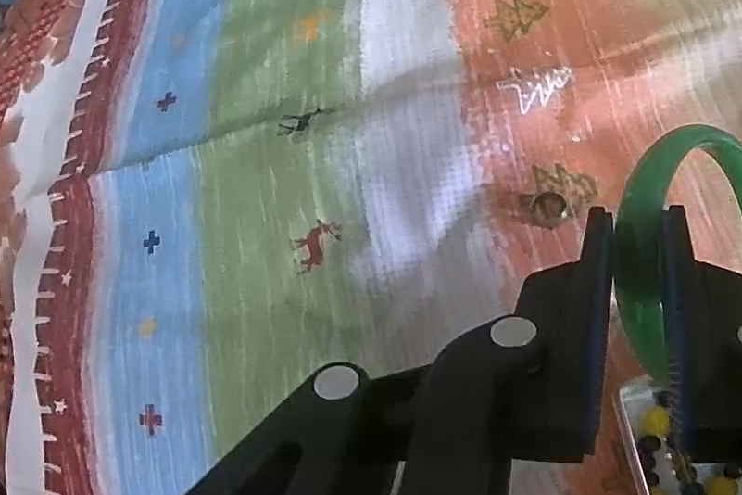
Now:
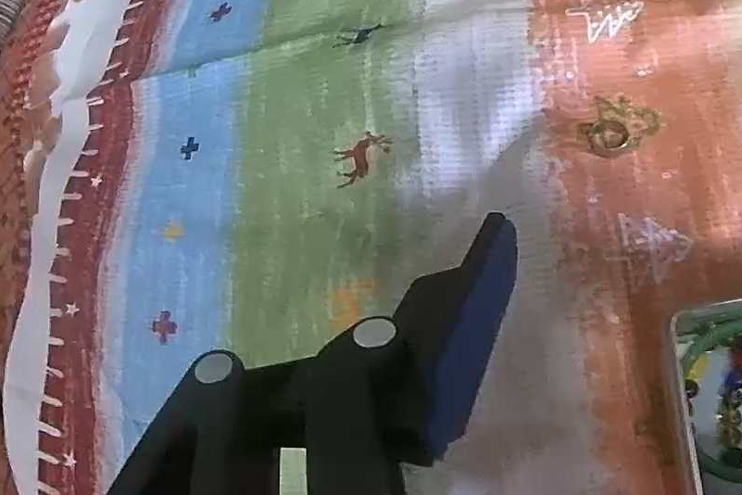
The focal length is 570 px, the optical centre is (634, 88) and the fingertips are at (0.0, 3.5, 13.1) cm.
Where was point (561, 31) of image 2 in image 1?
[493, 105]
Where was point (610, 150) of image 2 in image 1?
[551, 221]
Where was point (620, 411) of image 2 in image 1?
[586, 470]
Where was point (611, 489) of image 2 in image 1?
out of view
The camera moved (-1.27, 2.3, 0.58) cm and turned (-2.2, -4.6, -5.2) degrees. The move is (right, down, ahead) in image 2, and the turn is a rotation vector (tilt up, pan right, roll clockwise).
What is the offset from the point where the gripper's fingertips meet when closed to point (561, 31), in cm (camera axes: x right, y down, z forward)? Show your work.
Match in image 1: (493, 105)
Lens distortion: small
With the camera's turn undone = (493, 105) rotated by (2.2, 4.6, 5.2) degrees = (541, 72)
Parallax in y = 72 - 31 = 41 px
Pixels from centre = 72 - 88 = -16 px
Depth = (focal length * move down - pixels from centre * move ahead) / parallax = (570 * 2.3 - (-16) * 0.58) / 41 = (1311 - (-9.28)) / 41 = 1320.28 / 41 = 32.2 cm
Right of the camera = (x - centre x) * depth / focal length = (561 - 634) * 32.2 / 570 = -4.1 cm
Down from the camera = (y - centre y) * depth / focal length = (31 - 88) * 32.2 / 570 = -3.2 cm
From the fingertips = (right, down, depth) - fingertips = (-4.1, -3.2, 32.2) - (0.0, 3.5, 13.1) = (-4.1, -6.7, 19.1) cm
Would closing now pinch that exact spot? no
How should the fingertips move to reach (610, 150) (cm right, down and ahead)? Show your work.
Match in image 1: (551, 221)
Lens distortion: too large to triangulate
Estimated depth ~ 28.8 cm
Right of the camera = (x - centre x) * depth / focal length = (610 - 634) * 28.8 / 570 = -1.2 cm
Down from the camera = (y - centre y) * depth / focal length = (150 - 88) * 28.8 / 570 = 3.1 cm
From the fingertips = (right, down, depth) - fingertips = (-1.2, 3.1, 28.8) - (0.0, 3.5, 13.1) = (-1.2, -0.4, 15.7) cm
Would closing now pinch that exact spot? no
